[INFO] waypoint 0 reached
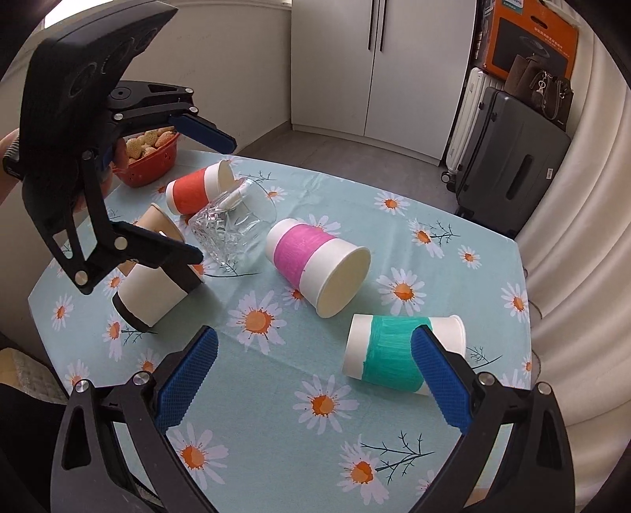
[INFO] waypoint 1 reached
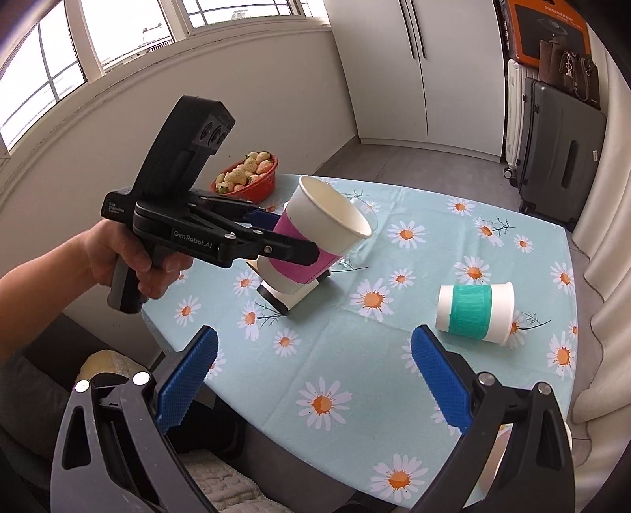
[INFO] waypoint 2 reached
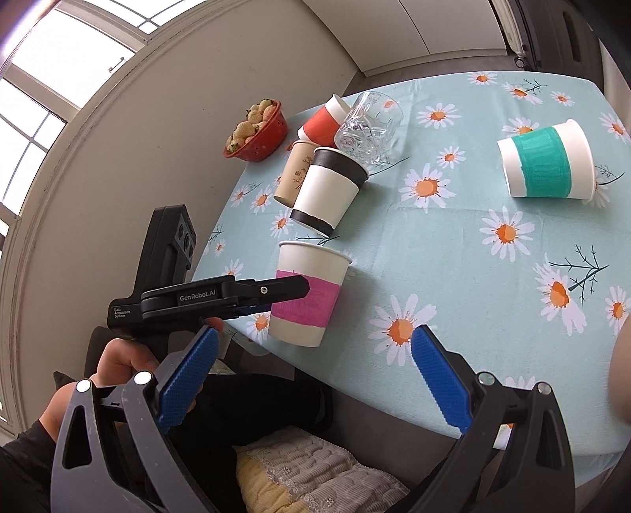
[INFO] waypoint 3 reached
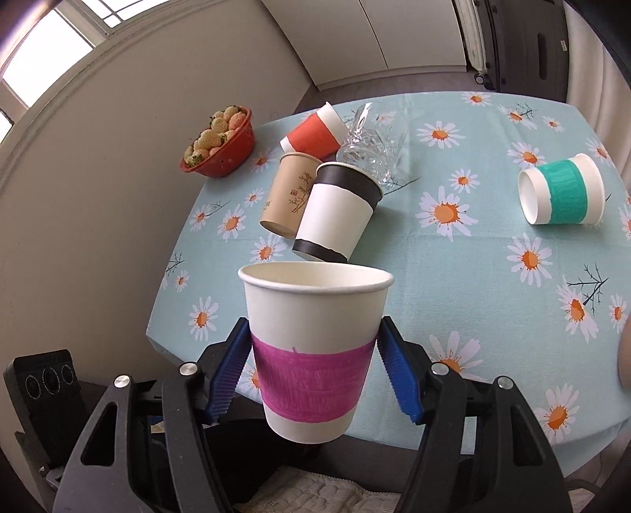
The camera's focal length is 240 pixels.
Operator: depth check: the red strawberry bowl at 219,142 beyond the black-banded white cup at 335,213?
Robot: Yes.
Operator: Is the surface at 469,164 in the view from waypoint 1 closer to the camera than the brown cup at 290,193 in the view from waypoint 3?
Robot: No.
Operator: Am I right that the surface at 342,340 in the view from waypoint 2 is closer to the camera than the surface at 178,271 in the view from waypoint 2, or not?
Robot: No.
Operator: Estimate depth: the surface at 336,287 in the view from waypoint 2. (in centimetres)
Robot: 21.9 centimeters.
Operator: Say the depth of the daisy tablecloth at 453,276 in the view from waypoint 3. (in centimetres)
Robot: 19.6 centimeters.
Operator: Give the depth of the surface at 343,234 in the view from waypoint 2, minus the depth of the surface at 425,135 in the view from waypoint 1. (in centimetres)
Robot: -100.0 centimeters.
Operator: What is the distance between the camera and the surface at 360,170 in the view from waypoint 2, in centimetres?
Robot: 26.0 centimeters.
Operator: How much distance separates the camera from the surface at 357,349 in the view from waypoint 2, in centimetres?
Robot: 21.8 centimeters.
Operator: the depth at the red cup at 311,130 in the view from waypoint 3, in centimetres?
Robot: 29.2 centimeters.
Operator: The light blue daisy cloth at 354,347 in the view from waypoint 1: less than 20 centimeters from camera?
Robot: No.
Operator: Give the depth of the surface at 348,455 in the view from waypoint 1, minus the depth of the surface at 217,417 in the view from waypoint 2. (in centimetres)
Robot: -12.4 centimeters.
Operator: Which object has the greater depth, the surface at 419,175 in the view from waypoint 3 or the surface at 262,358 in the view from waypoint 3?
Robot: The surface at 419,175 in the view from waypoint 3.
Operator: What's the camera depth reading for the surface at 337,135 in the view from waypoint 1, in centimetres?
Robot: 142.0 centimeters.
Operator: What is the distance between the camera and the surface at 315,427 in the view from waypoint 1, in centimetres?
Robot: 23.5 centimeters.
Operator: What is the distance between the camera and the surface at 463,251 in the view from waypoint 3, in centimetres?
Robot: 20.0 centimeters.
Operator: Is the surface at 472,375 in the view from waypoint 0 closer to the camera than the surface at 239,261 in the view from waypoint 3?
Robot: Yes.
